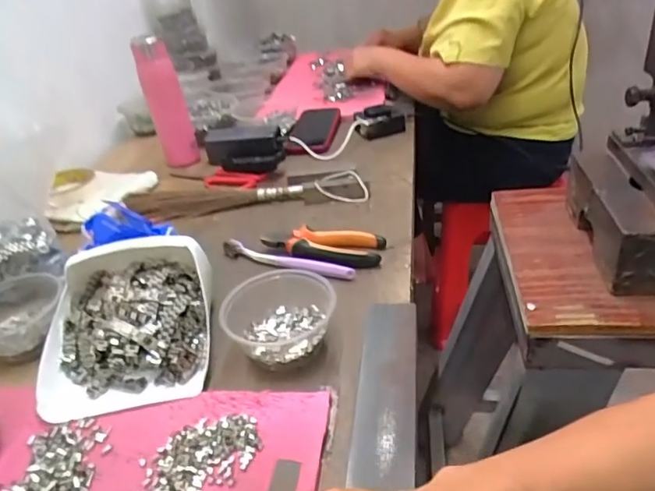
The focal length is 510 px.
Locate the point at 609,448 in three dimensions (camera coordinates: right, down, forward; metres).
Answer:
(0.177, 0.127, 0.320)

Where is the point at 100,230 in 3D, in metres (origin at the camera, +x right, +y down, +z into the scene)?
(-0.276, -0.018, 0.620)

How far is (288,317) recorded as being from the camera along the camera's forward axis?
51.4 cm

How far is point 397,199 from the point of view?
0.721 m

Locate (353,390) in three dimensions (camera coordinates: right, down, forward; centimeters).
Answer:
(2.3, 12.5, 44.3)

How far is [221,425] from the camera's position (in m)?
0.410

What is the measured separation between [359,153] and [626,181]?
0.410 metres

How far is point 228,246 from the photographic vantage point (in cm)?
64.6

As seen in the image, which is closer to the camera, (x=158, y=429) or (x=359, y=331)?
(x=158, y=429)

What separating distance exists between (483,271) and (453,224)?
1.846 feet

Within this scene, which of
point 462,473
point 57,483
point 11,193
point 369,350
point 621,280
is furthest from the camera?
point 11,193

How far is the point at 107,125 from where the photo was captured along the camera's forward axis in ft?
3.567

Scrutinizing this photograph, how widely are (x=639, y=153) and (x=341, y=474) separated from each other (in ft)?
1.684

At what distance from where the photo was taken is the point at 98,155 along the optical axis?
1.090 metres

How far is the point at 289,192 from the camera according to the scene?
0.752 m

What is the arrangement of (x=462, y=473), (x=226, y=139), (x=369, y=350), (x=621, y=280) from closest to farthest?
1. (x=462, y=473)
2. (x=369, y=350)
3. (x=621, y=280)
4. (x=226, y=139)

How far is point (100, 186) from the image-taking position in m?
0.818

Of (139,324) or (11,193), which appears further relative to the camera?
(11,193)

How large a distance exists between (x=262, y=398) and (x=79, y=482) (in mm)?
148

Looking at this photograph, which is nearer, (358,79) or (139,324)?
(139,324)

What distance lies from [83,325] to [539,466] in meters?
0.418

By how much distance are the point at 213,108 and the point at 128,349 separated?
0.664m

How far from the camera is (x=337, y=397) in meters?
0.438
